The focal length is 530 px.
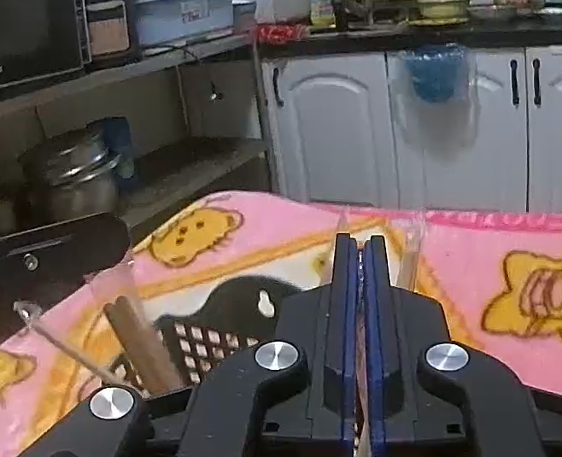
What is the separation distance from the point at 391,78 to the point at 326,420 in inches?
58.70

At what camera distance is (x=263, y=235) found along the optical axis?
28.96 inches

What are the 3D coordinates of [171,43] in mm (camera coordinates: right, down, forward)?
(-316, -498, 1376)

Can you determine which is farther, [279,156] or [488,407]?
[279,156]

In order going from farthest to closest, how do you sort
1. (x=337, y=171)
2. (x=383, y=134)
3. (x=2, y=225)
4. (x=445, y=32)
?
1. (x=337, y=171)
2. (x=383, y=134)
3. (x=445, y=32)
4. (x=2, y=225)

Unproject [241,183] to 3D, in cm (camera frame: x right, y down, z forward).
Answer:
(-13.7, -15.4, 181.3)

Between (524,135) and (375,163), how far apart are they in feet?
1.564

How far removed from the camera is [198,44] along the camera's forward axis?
4.597 ft

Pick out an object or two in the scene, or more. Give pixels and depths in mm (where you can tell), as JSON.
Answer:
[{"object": "brown wooden handle", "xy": [137, 342]}, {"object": "basket", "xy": [226, 331], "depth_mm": 339}]

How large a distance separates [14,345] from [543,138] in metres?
1.343

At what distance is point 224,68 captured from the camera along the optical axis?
5.575 feet

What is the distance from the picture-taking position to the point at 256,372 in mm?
81

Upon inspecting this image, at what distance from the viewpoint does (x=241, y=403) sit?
0.247 feet

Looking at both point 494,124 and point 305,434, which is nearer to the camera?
point 305,434

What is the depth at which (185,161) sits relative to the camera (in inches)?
64.04

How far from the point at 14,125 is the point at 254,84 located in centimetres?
78.0

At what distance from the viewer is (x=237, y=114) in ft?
5.771

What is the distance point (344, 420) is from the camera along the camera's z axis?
0.249 ft
